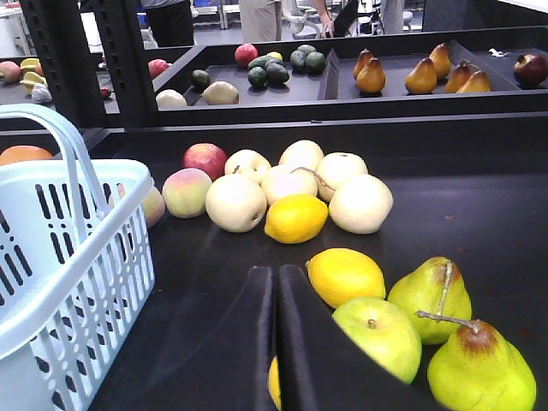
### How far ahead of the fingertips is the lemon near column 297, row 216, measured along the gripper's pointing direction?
Roughly 39.8 cm

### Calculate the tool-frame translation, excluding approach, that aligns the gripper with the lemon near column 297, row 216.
3.7 cm right, 15.5 cm down

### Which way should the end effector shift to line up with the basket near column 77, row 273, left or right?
Left

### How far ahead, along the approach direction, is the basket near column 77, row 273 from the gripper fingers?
Roughly 17.8 cm

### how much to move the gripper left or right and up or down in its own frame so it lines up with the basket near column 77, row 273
14.4 cm left, 10.1 cm down

